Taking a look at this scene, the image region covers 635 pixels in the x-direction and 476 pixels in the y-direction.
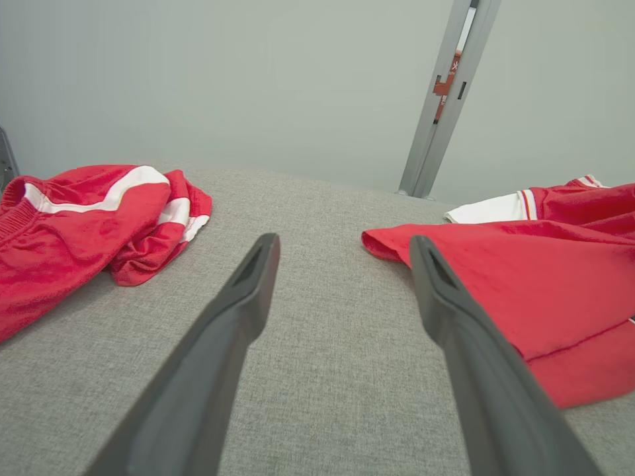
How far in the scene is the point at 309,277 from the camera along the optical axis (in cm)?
26.8

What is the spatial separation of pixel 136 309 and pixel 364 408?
16.3 centimetres

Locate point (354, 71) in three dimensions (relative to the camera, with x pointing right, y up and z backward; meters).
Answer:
(0.074, 0.336, -0.631)

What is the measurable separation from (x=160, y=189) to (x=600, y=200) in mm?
455

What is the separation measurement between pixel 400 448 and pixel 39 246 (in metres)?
0.26

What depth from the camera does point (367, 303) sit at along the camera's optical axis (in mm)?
251

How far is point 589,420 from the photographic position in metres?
0.20

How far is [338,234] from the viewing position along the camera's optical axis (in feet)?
1.06

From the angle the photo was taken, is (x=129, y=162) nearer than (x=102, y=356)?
No

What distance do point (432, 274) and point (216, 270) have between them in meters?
0.21

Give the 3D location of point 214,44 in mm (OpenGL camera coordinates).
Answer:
(-205, 386, -628)

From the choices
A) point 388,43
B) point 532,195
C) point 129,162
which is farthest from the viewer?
point 129,162

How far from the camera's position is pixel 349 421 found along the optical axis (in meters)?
0.18

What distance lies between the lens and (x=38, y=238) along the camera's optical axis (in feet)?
0.74

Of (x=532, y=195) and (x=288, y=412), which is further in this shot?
(x=532, y=195)

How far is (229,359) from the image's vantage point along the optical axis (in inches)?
2.75

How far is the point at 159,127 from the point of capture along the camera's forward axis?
0.73 metres

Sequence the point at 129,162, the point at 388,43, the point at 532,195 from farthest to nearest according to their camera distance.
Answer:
the point at 129,162 > the point at 388,43 > the point at 532,195

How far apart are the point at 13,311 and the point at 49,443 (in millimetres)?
82

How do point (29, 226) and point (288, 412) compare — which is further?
point (29, 226)

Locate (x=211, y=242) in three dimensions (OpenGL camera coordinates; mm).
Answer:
(-93, -3, -290)

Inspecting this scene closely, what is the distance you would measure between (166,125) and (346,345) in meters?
0.70

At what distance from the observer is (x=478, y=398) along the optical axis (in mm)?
61
